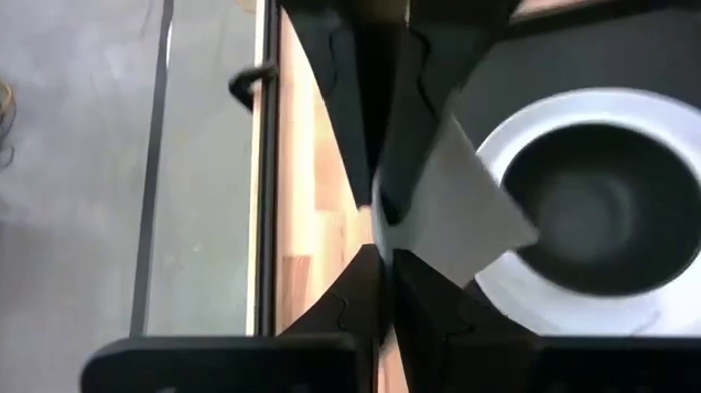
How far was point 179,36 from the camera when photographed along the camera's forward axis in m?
1.856

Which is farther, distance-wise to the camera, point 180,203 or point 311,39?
point 180,203

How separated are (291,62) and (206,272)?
1.230 meters

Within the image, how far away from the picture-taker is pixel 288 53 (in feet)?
1.725

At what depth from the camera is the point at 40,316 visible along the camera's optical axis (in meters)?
1.779

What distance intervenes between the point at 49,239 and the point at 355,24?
2.407 m

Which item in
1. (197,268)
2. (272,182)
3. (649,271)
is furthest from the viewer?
(197,268)

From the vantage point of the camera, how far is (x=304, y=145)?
0.488 meters

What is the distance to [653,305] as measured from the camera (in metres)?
0.324

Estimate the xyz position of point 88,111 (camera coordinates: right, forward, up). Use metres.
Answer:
(-1.453, 1.973, 0.471)

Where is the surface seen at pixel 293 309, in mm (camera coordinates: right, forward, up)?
(-71, 444, -142)

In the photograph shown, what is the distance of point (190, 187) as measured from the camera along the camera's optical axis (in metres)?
1.629

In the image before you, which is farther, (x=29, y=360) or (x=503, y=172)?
(x=29, y=360)

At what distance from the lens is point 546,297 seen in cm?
34.7

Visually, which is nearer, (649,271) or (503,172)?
(649,271)

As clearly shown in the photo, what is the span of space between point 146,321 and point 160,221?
1.462ft

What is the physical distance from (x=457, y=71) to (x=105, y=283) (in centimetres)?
204.7

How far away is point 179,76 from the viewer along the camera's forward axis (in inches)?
70.68

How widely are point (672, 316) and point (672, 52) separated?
0.880ft

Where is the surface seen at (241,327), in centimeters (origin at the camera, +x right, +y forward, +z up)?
(-42.7, 139.7, -51.6)

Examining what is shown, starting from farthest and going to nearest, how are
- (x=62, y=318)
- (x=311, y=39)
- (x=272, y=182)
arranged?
(x=62, y=318) > (x=272, y=182) > (x=311, y=39)

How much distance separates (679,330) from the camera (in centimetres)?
31.0

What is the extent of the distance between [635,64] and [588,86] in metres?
0.050
